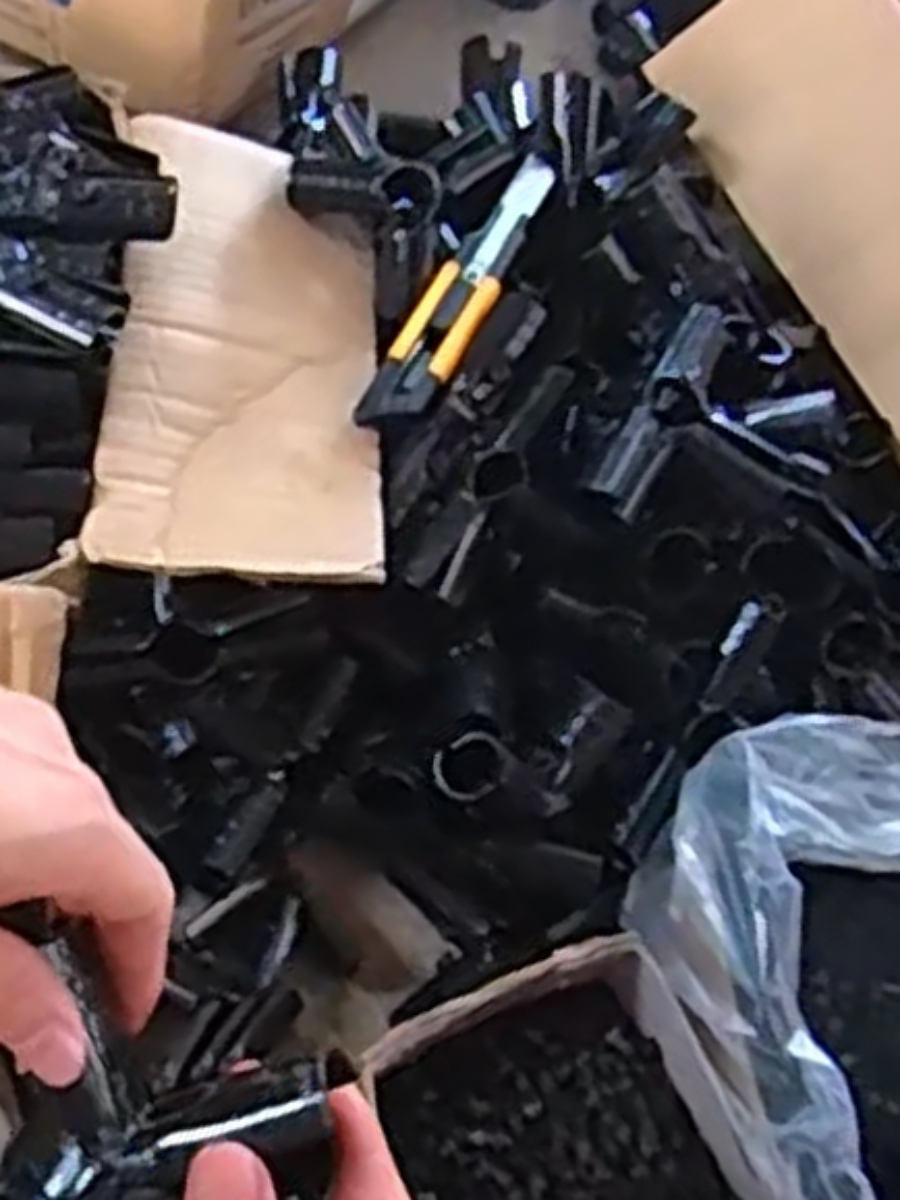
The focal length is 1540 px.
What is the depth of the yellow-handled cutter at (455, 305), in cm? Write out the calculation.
Edges: (541, 157), (376, 425)
True span across the view ≈ 16.0 cm
Span in the image = √((541 − 376)² + (425 − 157)²) = 315 px
Distance = focal length × true span ÷ span in the image = 1540 × 16.0 ÷ 315 = 78.2 cm
